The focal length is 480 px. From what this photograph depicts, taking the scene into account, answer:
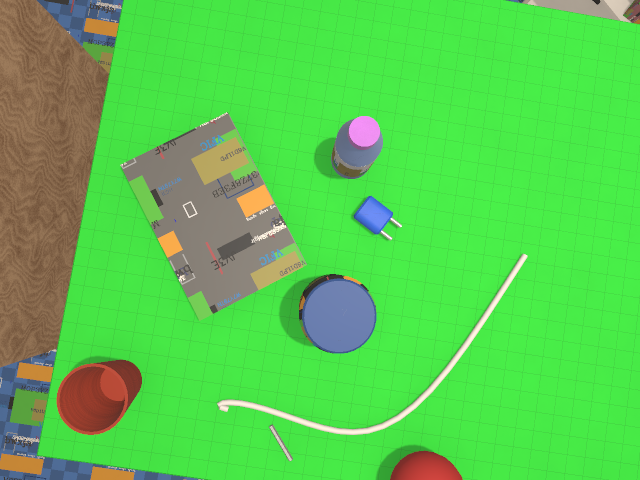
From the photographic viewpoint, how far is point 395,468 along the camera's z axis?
0.530 m

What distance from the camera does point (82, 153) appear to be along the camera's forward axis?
1.071 meters

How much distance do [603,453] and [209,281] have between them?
0.508m

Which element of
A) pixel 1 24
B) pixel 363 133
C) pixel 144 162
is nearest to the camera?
pixel 363 133

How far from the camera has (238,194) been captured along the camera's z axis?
0.557m

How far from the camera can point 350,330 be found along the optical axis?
0.468 metres

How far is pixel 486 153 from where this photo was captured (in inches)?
23.20

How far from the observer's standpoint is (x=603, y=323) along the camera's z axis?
583mm

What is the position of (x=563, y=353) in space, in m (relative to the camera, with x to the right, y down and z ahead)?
(0.292, 0.136, 0.579)

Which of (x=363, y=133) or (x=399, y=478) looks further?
(x=399, y=478)

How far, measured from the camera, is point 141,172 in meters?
0.554

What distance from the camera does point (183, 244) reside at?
0.551m

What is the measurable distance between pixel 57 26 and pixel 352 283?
804 millimetres

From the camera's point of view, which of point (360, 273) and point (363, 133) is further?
point (360, 273)

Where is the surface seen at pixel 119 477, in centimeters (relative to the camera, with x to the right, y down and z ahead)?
(-60.4, 71.5, 145.2)

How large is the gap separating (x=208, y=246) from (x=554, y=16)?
1.679ft

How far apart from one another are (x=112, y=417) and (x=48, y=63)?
69.8 centimetres
